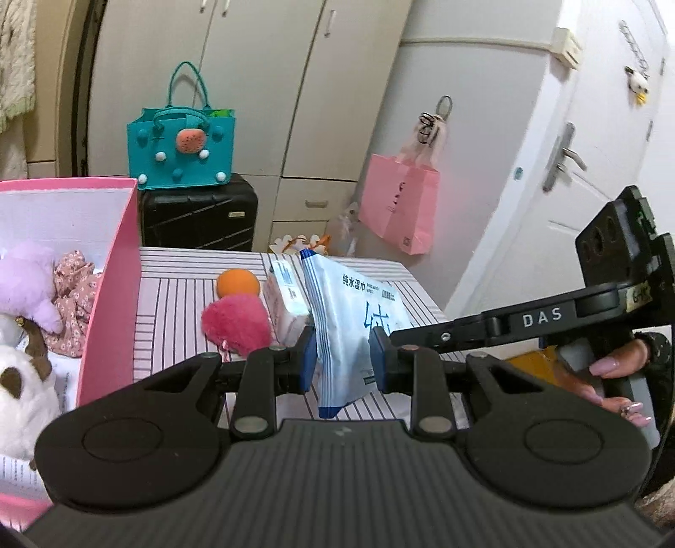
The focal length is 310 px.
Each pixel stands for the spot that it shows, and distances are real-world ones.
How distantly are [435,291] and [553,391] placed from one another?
2.981 ft

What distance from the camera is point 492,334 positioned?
14.5 centimetres

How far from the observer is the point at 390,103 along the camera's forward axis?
1.12 metres

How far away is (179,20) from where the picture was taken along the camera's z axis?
62.5 centimetres

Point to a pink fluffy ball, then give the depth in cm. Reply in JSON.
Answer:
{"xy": [236, 322], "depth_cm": 25.1}

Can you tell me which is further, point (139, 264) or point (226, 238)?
point (226, 238)

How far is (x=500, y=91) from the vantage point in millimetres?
676

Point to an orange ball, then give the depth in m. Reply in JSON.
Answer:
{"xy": [236, 281], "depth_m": 0.294}

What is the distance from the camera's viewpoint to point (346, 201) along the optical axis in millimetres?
1326

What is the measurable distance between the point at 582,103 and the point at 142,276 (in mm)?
1081

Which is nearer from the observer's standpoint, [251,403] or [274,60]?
[251,403]

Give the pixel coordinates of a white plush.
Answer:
[24, 398]

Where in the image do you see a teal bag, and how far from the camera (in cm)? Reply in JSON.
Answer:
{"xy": [182, 147], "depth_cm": 68.7}

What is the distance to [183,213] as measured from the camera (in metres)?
0.78

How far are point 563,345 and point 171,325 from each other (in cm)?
31.5

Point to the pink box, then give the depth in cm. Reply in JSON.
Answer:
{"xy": [112, 295], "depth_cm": 15.7}

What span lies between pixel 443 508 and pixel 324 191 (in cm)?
125.4

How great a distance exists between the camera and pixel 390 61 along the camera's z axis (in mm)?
1024

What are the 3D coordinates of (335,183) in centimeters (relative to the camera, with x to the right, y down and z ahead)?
(-2.2, -30.8, 124.6)

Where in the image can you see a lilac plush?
(25,282)

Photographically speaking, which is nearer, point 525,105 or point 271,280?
point 271,280

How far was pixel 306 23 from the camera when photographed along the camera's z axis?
0.81 metres

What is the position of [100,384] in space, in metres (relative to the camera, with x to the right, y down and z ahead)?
(-0.116, 0.060, 0.110)
